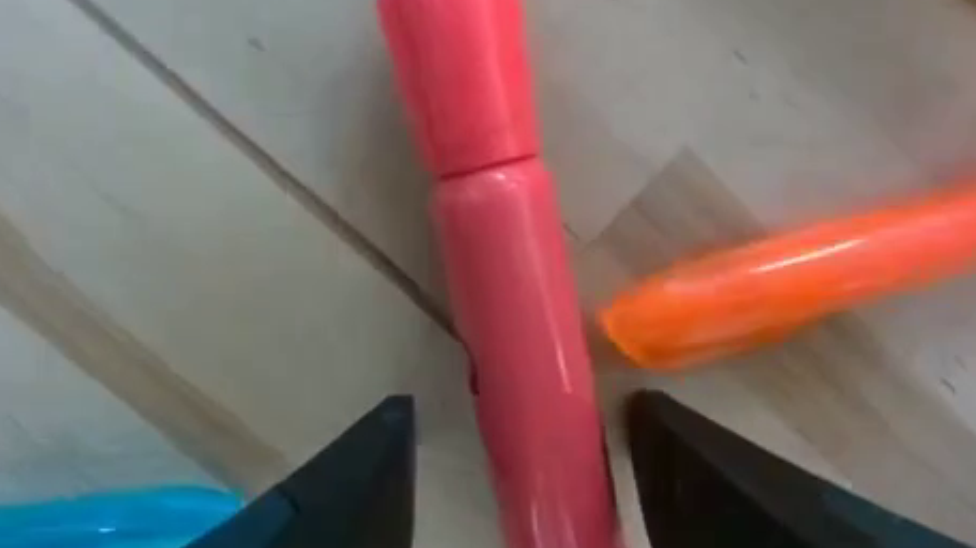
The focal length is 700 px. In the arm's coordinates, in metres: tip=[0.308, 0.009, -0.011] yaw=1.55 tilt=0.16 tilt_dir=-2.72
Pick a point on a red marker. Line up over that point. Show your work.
Red marker: at (506, 341)
Where the gripper would land: (538, 429)
Offset right in the picture ≈ -0.005 m
Offset up in the picture ≈ 0.018 m
Picture right, in the arm's axes = (cos(yaw), sin(yaw)) = (cos(1.55), sin(1.55)) = (0.021, 1.000)
Picture up, in the arm's axes = (-sin(yaw), cos(yaw)) = (-1.000, 0.021)
Move = offset right × picture right + offset up × picture up = -0.005 × (0.021, 1.000) + 0.018 × (-1.000, 0.021) = (-0.018, -0.005) m
New position = tip + move = (0.308, 0.009) + (-0.018, -0.005) = (0.290, 0.004) m
Length of the move = √((-0.018)² + (-0.005)²) = 0.019 m
Already lined up (within 0.02 m)? 0.019 < 0.02, so yes
